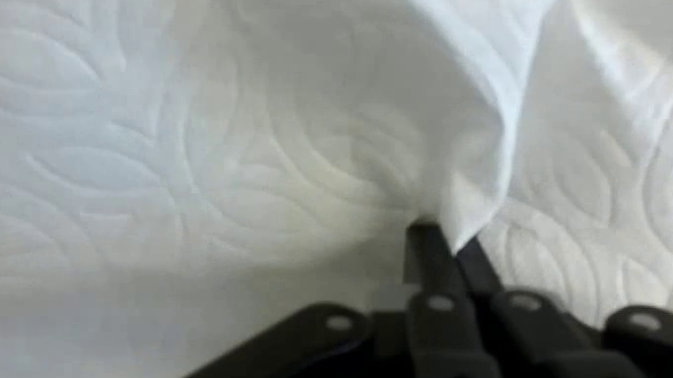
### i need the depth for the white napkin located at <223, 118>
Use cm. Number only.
15.9

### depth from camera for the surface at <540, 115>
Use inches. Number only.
6.1

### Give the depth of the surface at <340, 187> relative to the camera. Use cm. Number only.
16.4

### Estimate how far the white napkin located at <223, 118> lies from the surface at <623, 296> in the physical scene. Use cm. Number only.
10.0

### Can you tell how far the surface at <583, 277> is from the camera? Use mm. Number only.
168

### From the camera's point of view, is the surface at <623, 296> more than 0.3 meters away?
no

